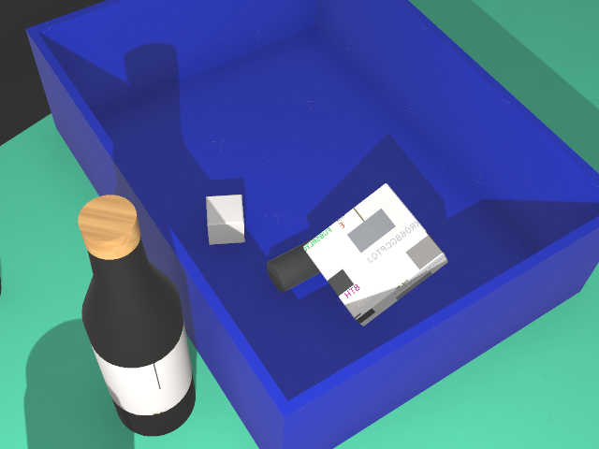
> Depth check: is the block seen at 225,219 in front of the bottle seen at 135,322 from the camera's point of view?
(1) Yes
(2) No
2
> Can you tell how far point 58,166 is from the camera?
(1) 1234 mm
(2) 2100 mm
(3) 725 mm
3
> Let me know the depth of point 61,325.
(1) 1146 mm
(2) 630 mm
2
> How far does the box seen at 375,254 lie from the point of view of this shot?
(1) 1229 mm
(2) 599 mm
2
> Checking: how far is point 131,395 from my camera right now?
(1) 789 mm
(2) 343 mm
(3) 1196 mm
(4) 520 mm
4
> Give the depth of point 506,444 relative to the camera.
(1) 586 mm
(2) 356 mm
1
